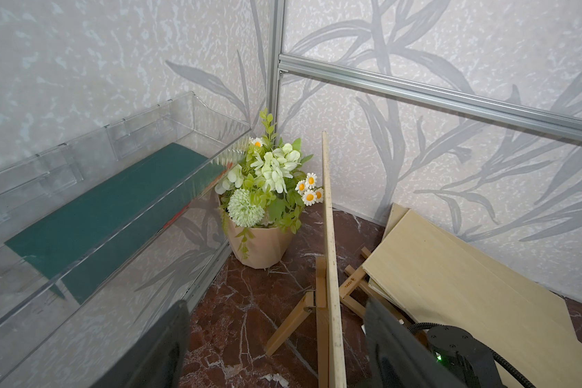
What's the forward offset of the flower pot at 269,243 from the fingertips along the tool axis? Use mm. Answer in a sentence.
Along the tool axis, the flower pot at 269,243 sits beyond the tool tip by 322 millimeters.

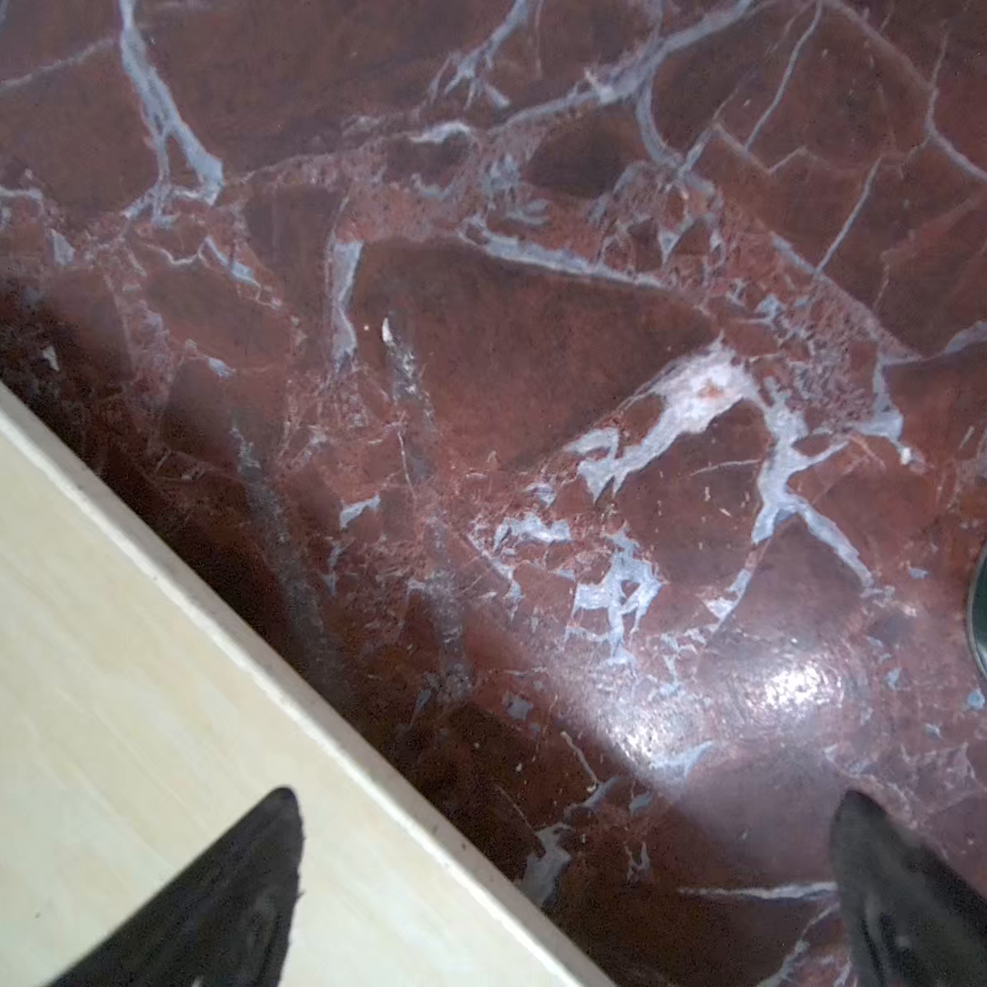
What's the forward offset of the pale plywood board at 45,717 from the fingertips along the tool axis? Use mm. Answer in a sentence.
Along the tool axis, the pale plywood board at 45,717 sits beyond the tool tip by 54 millimeters.

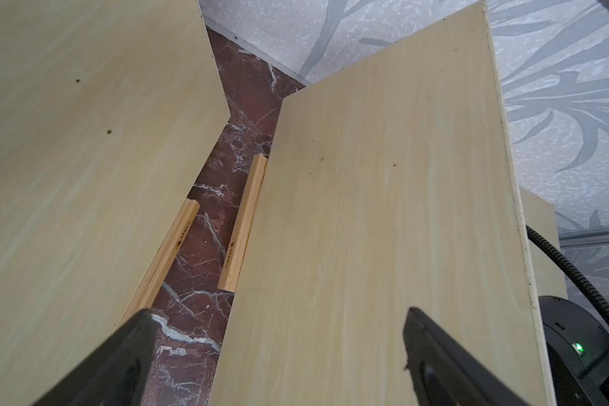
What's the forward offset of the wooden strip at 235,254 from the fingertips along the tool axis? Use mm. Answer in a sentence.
Along the tool axis, the wooden strip at 235,254 sits beyond the tool tip by 221 millimeters.

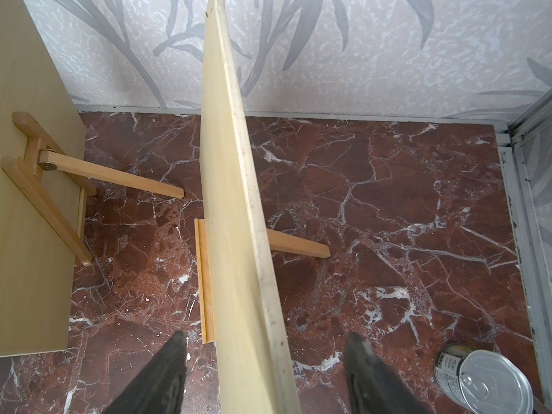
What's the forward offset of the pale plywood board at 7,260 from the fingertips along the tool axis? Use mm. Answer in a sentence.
Along the tool axis, the pale plywood board at 7,260 sits beyond the tool tip by 157 millimeters.

